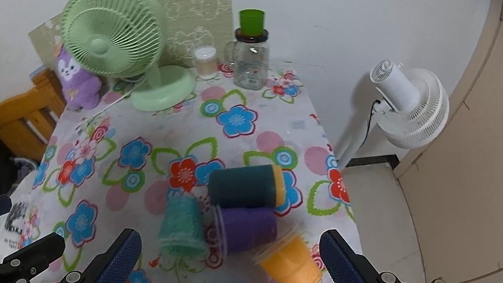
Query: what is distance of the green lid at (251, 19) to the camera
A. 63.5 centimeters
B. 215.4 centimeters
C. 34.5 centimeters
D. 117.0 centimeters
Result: C
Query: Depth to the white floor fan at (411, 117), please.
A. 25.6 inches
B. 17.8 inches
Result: B
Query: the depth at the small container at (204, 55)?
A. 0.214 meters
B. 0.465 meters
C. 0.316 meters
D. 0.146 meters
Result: B
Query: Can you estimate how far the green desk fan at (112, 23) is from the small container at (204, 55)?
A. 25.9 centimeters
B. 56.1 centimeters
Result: A
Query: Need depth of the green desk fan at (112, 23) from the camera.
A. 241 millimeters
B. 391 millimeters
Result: A
